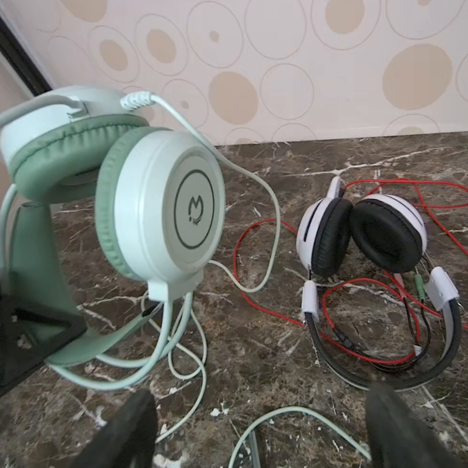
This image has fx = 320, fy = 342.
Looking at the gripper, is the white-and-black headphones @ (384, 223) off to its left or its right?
Right.
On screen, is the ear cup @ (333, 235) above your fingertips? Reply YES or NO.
YES.
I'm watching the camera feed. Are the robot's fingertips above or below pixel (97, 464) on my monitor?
Above.
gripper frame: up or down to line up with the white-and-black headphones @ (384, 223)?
Down.
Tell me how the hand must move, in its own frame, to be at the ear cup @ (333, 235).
Right: 8.9 centimeters, down: 9.6 centimeters, forward: 26.6 centimeters.
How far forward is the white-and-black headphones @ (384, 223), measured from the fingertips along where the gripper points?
26.1 centimeters.
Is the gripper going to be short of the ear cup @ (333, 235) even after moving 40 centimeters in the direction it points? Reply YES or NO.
NO.
